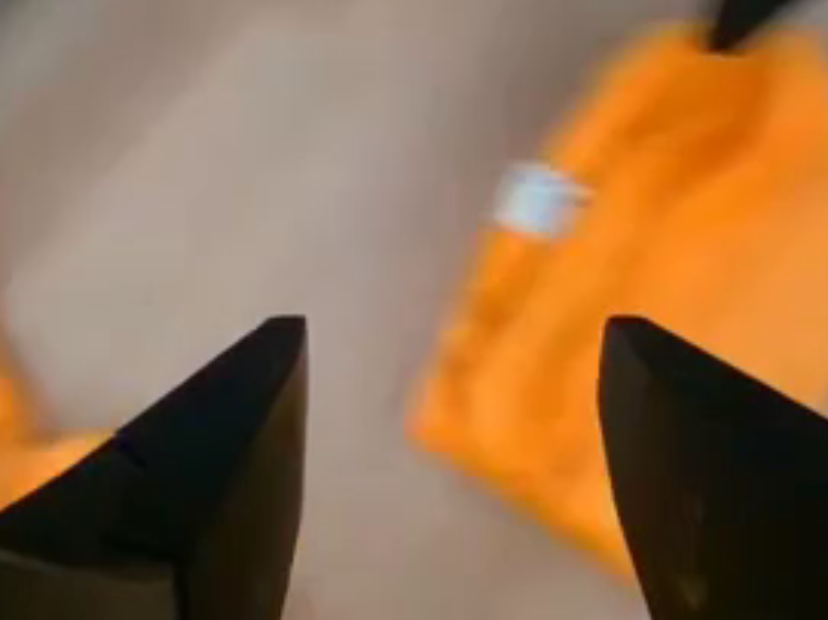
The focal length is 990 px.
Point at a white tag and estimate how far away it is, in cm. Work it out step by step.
Location: (542, 196)
Endpoints: (502, 184), (570, 218)
Size in the image = √((570 − 502)² + (218 − 184)²) = 76 px
Real size ≈ 2.3 cm
Distance = focal length × real size / size in the image = 990 × 2.3 / 76 = 30.0 cm
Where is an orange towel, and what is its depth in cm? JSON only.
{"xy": [716, 212], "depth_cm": 28.7}
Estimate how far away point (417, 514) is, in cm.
30.3
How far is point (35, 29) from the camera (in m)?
0.355
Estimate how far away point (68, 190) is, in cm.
33.8
